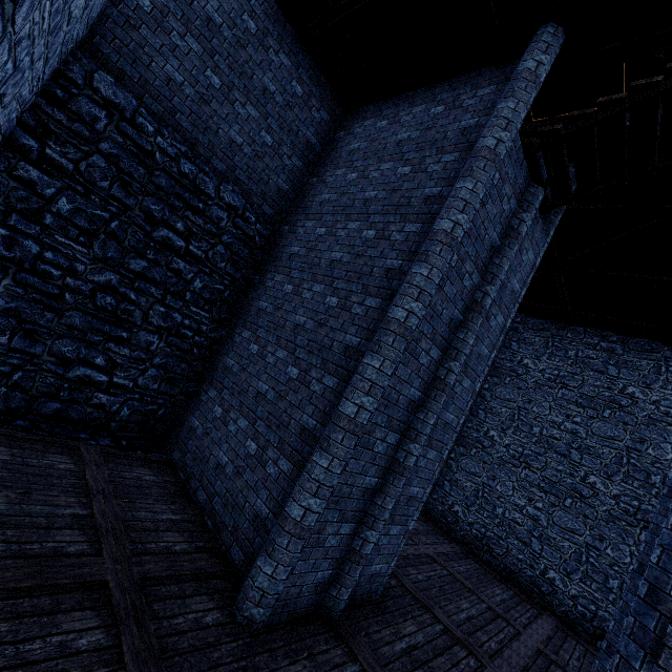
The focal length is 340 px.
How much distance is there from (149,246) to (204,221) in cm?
125

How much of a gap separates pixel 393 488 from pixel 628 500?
1060 centimetres

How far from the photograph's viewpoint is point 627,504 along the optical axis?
428 inches

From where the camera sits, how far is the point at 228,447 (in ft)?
20.8

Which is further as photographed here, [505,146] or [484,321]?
[484,321]

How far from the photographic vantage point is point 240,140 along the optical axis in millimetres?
7664

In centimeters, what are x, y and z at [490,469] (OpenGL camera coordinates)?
(627, -542, -1359)

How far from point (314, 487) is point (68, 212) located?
5.97 meters

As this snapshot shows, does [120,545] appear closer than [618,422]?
Yes

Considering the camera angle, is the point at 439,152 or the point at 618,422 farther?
the point at 618,422

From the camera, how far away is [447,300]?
524 centimetres

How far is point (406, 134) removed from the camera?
710 cm

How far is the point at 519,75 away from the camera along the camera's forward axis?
208 inches

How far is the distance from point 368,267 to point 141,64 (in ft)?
18.4

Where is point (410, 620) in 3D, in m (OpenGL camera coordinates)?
(1.37, -5.27, -6.24)

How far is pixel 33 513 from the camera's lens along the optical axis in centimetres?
416

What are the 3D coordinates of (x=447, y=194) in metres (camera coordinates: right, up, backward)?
(1.88, 2.38, -5.65)

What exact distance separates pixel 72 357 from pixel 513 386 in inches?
591

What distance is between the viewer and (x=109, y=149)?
19.1ft

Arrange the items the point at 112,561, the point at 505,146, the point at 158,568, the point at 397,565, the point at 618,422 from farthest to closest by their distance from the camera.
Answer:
the point at 618,422 → the point at 397,565 → the point at 505,146 → the point at 158,568 → the point at 112,561

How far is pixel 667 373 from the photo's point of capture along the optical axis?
11.6 metres

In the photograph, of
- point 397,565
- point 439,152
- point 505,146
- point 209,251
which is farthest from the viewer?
point 397,565

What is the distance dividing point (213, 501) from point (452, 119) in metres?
8.34
